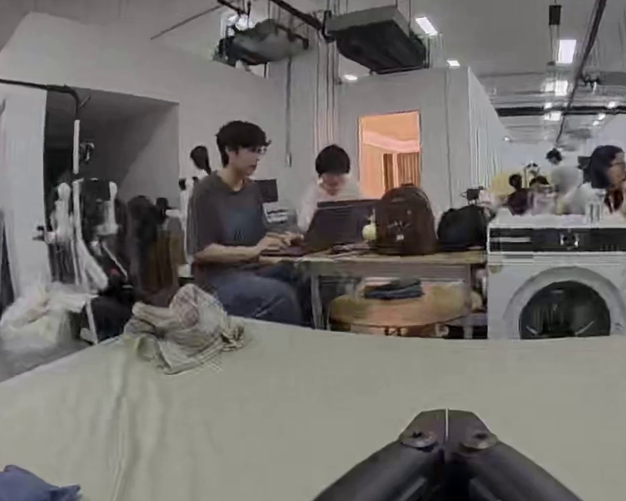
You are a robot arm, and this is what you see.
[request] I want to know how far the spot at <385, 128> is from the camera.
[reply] ~6.37 m
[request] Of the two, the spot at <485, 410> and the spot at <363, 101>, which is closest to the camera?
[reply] the spot at <485, 410>
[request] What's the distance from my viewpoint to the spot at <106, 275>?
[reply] ~3.02 m
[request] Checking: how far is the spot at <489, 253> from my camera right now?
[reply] ~1.30 m
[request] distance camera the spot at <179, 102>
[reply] ~5.11 m
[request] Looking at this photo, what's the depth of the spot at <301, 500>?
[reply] ~0.48 m
